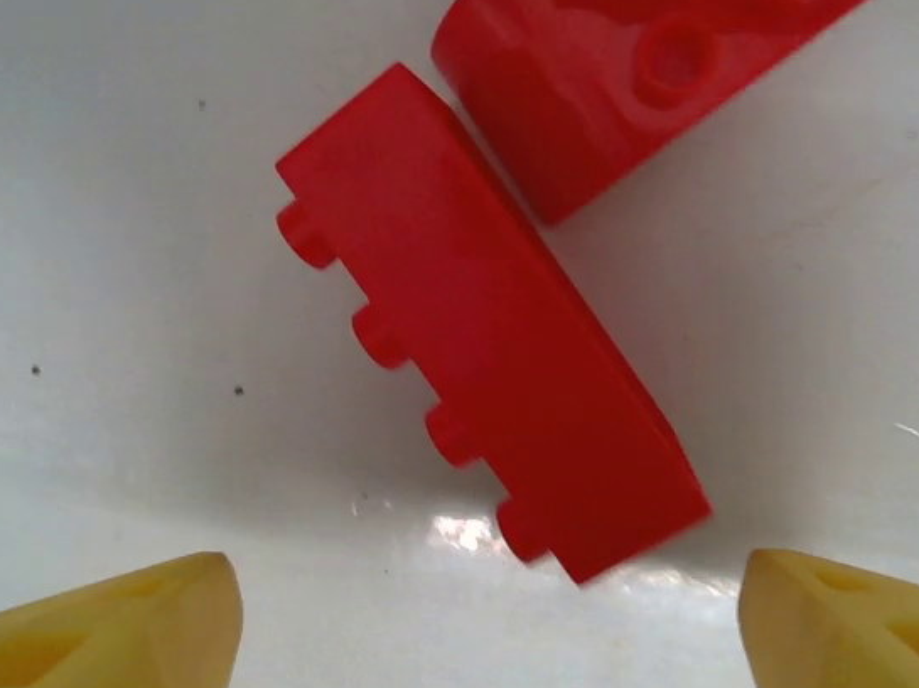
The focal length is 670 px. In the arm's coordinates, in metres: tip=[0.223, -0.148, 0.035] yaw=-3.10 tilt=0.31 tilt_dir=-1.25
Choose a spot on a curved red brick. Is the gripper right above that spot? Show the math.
Curved red brick: pixel (653, 54)
Going straight down, the gripper lands at: (498, 520)
Gap right in the image ≈ 0.021 m
Gap up in the image ≈ 0.071 m
Image right, in the arm's axes = (cos(yaw), sin(yaw)) = (cos(-3.10), sin(-3.10)) = (-0.999, -0.042)
Image up, in the arm's axes = (-sin(yaw), cos(yaw)) = (0.042, -0.999)
Move = gap right * image right + gap up * image up = 0.021 * (-0.999, -0.042) + 0.071 * (0.042, -0.999) = (-0.018, -0.072) m
Target = tip + move = (0.223, -0.148) + (-0.018, -0.072) = (0.205, -0.220) m
Distance to move = sqrt((-0.018)^2 + (-0.072)^2) = 0.074 m
Lined up (within 0.02 m)? 0.074 >= 0.02, so no
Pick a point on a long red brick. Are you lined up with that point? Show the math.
Long red brick: pixel (484, 385)
Going straight down, the gripper lands at: (498, 520)
Gap right in the image ≈ 0.000 m
Gap up in the image ≈ 0.032 m
Image right, in the arm's axes = (cos(yaw), sin(yaw)) = (cos(-3.10), sin(-3.10)) = (-0.999, -0.042)
Image up, in the arm's axes = (-sin(yaw), cos(yaw)) = (0.042, -0.999)
Move = gap right * image right + gap up * image up = 0.000 * (-0.999, -0.042) + 0.032 * (0.042, -0.999) = (0.001, -0.032) m
Target = tip + move = (0.223, -0.148) + (0.001, -0.032) = (0.224, -0.180) m
Distance to move = sqrt(0.001^2 + (-0.032)^2) = 0.032 m
Lined up (within 0.02 m)? 0.032 >= 0.02, so no
